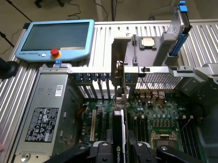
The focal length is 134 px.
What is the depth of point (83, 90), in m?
0.38
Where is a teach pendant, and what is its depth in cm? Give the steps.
Location: (55, 38)
Opposite edges: (21, 41), (92, 40)
Span in pixels = sqrt((92 - 21)**2 + (41 - 40)**2) = 71 px
Physical span ~ 30.5 cm
Depth = focal length * physical span / span in pixels = 134 * 30.5 / 71 = 57.6 cm
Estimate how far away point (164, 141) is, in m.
0.36
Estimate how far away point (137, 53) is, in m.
0.53
